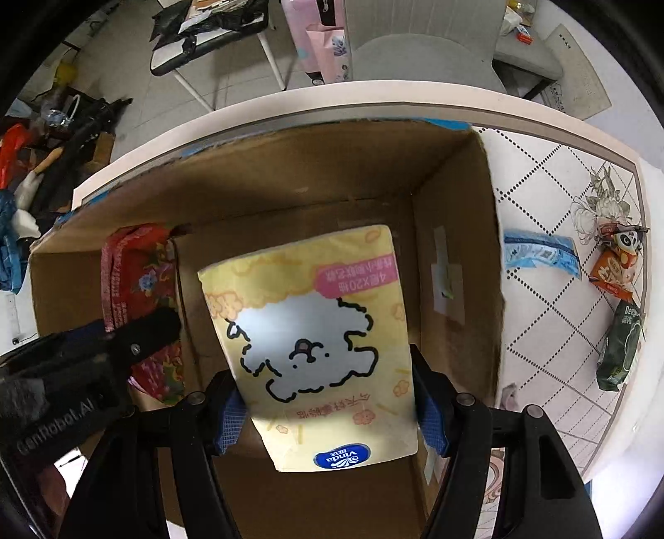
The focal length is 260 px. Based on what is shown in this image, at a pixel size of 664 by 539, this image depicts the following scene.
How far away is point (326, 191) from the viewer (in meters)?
0.149

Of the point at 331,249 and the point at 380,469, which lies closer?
the point at 331,249

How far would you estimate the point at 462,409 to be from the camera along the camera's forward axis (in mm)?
67

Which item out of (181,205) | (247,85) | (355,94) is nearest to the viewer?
(181,205)

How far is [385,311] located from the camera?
0.266 feet

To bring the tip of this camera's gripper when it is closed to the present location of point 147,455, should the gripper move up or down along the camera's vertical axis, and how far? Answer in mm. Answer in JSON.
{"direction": "down", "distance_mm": 20}

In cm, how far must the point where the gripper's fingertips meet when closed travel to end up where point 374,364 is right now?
4.9

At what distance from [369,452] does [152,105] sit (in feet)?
5.364

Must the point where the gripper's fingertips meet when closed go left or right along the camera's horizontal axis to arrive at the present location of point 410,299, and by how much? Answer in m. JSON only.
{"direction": "right", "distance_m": 0.057}

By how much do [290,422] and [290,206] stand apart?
14.1 centimetres

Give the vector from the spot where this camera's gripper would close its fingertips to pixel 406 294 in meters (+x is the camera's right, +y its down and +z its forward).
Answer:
(0.054, -0.026, 0.052)

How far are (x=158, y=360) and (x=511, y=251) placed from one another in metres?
0.252

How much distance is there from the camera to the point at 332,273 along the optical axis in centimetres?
7.9

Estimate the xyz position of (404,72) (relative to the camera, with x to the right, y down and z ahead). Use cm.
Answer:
(16.6, -46.8, 41.3)

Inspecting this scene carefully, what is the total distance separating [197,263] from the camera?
19.6 cm

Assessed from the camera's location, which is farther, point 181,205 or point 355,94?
point 355,94

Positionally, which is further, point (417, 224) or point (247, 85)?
point (247, 85)

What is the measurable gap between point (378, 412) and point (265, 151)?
0.107 meters

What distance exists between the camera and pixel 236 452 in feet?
0.696

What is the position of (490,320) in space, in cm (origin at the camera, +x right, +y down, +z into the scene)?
(6.0, 1.5, 8.1)

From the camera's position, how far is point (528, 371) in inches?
7.21

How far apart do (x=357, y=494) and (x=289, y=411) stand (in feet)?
0.516

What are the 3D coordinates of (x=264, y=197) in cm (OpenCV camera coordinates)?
(-4.0, -5.0, 14.4)

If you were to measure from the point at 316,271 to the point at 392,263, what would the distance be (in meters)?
0.024

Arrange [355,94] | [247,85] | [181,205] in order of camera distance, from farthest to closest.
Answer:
[247,85] > [355,94] > [181,205]

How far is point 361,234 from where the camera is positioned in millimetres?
79

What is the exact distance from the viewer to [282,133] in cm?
7.6
